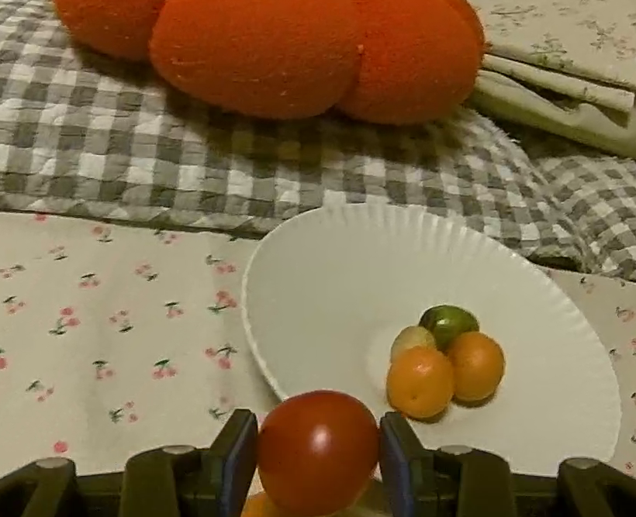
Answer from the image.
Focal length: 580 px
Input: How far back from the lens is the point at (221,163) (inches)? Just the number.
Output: 14
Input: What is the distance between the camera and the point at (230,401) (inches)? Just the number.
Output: 10
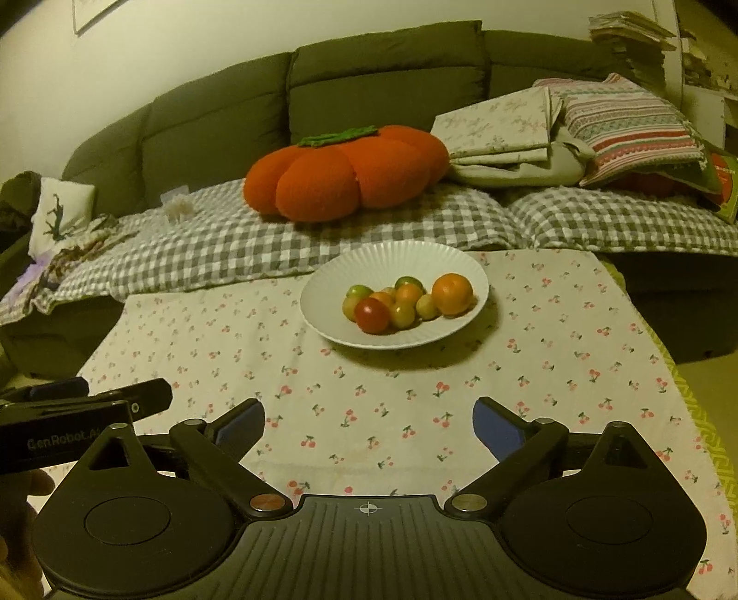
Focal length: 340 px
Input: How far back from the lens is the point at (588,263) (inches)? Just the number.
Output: 16
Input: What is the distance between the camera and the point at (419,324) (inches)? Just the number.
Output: 14
